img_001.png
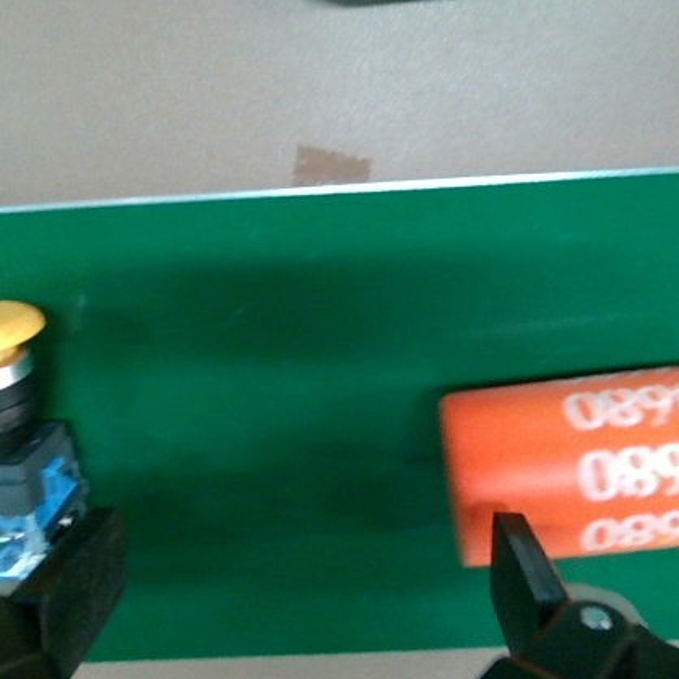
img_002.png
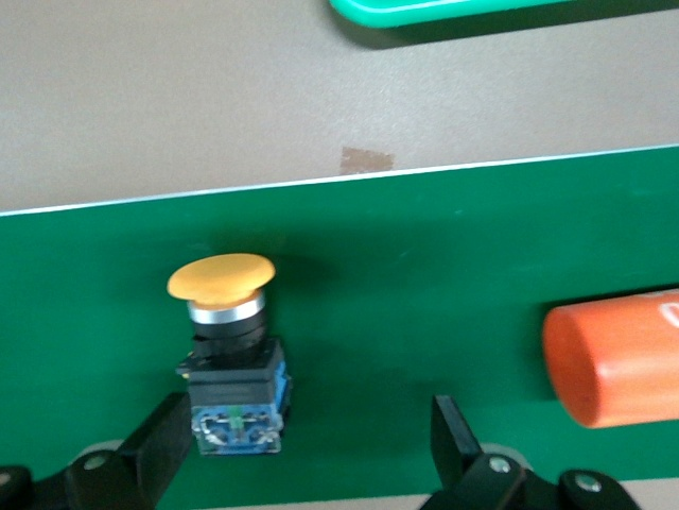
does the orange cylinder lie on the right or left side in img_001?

Right

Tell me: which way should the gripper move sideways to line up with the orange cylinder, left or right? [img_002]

Right

